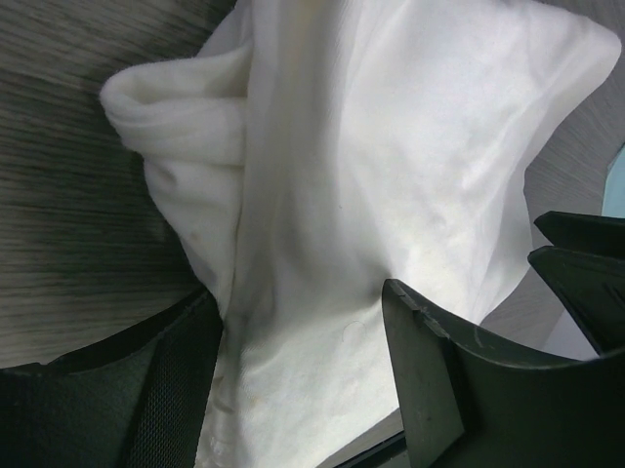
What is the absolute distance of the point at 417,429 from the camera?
103 millimetres

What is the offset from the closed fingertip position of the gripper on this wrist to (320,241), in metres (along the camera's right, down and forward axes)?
(0.006, -0.017, -0.032)

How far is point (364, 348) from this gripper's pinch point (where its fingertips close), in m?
0.036

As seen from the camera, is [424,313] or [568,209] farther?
[568,209]

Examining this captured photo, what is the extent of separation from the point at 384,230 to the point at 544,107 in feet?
0.377

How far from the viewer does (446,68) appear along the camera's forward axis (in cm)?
13.8

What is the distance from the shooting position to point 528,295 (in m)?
0.447

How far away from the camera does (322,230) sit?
116 millimetres

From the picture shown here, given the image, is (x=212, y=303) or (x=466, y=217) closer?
(x=212, y=303)

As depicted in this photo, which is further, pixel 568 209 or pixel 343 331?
pixel 568 209

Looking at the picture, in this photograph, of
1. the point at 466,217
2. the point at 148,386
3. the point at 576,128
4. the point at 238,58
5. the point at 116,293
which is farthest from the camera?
the point at 576,128

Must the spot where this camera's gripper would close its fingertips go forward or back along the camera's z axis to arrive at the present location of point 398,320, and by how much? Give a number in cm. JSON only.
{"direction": "back", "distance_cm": 2.8}

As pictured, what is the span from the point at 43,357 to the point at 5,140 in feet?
0.218

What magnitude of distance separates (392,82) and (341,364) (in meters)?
0.104

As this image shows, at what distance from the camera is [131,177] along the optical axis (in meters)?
0.110

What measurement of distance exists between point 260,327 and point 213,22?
90mm

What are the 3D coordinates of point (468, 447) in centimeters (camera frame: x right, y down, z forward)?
(3.0, 4.1, 7.3)

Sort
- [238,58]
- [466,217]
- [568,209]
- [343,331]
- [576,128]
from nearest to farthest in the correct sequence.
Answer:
[238,58] < [343,331] < [466,217] < [576,128] < [568,209]

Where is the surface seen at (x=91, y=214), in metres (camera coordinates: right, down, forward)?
(-0.063, -0.006, 0.107)

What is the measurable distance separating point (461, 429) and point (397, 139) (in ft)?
0.307

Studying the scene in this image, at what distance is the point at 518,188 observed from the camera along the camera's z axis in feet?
0.714

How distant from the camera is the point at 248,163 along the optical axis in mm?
107

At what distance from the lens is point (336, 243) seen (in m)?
0.121

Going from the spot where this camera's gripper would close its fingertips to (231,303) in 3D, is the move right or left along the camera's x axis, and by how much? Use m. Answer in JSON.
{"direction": "left", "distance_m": 0.023}

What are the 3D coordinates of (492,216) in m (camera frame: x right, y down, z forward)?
(0.091, -0.010, 0.194)

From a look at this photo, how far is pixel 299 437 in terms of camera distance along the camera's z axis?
0.149 metres
